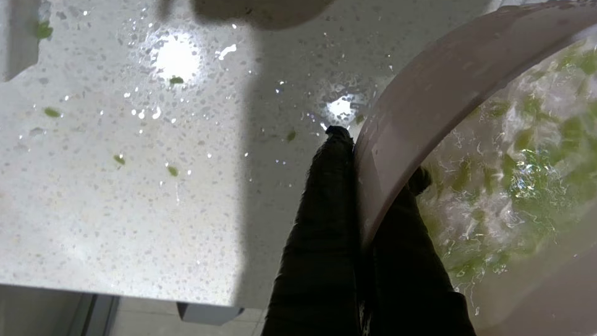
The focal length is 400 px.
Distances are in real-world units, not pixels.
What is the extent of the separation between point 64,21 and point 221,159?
13.2 cm

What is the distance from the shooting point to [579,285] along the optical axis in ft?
0.525

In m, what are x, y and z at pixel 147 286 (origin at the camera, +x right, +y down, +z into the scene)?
(-0.129, 0.102, 0.344)

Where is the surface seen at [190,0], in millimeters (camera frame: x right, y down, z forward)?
(-67, -105, 255)

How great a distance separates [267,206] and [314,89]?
0.105 meters

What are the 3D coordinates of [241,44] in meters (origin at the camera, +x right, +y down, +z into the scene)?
(-0.038, -0.083, 0.275)

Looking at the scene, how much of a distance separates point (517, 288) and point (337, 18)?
20.3 cm

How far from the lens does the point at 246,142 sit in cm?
30.9

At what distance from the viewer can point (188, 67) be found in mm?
275

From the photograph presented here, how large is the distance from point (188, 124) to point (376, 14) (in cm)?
15.6

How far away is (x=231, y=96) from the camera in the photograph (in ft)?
0.956

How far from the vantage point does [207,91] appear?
287mm

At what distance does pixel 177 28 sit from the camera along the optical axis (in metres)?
0.263

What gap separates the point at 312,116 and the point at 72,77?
0.165 m

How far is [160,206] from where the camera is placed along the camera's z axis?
0.315m

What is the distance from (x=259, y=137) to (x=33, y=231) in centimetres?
18.0

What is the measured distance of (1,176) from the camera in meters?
0.276

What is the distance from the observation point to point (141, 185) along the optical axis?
0.305 meters
